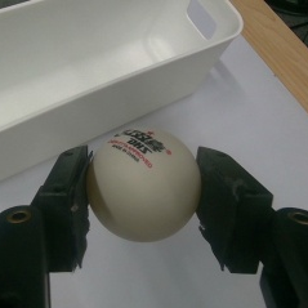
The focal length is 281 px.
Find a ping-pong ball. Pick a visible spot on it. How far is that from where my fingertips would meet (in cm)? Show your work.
Where the fingertips would meet: pixel (136, 170), depth ≈ 11.2 cm
Ping-pong ball: pixel (144, 187), depth ≈ 8.3 cm
Ahead = object depth − fingertip depth = 8.3 − 11.2 = -2.9 cm
Right of the fingertips ≈ 0.0 cm
Down from the fingertips ≈ 0.3 cm
Distance = √(ahead² + right² + down²) = √((-2.9)² + 0.0² + 0.3²) = 2.9 cm
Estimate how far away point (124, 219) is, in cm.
8.7
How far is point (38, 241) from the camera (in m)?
0.06
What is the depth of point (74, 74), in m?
0.30
